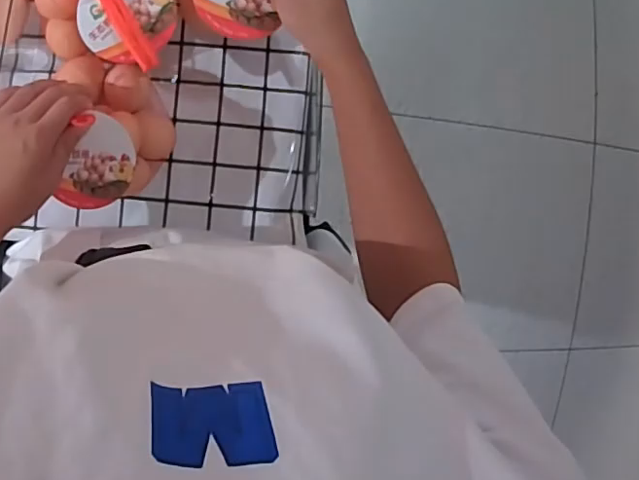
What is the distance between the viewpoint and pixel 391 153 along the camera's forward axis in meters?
0.448

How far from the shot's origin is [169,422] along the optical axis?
0.781ft

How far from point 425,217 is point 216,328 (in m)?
0.210

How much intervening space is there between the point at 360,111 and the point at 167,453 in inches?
11.76

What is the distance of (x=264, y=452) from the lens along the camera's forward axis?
0.773 feet

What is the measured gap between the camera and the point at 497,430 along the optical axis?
0.924ft

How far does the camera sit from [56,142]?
411 mm

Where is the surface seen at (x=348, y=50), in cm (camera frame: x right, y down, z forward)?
(2.5, -14.2, 43.6)

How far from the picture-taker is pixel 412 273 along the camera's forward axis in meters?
0.435

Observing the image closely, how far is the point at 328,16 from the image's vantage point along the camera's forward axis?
42.5 cm

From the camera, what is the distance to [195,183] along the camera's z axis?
549 millimetres

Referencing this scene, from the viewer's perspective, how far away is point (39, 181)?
1.364ft

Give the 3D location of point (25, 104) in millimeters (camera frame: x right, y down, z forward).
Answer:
(-218, -101, 399)

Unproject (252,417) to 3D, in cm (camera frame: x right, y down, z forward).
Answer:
(-2.7, 7.7, 25.1)
